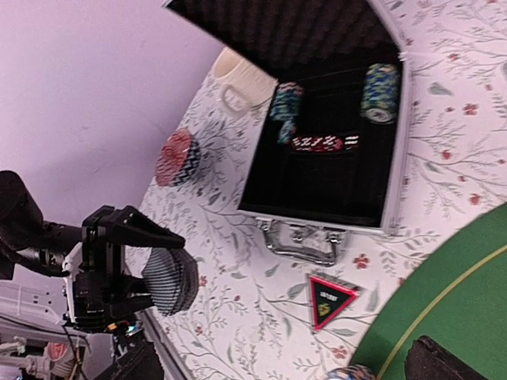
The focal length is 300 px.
If I nudge the cream mug horizontally to increase its separation from the gripper, does it move left or right?
Answer:
Left.
Suppose the cream mug was the goal and the gripper had been traveling to the left as the camera sees it. Has it stopped short or overshot?
Answer:
Stopped short.
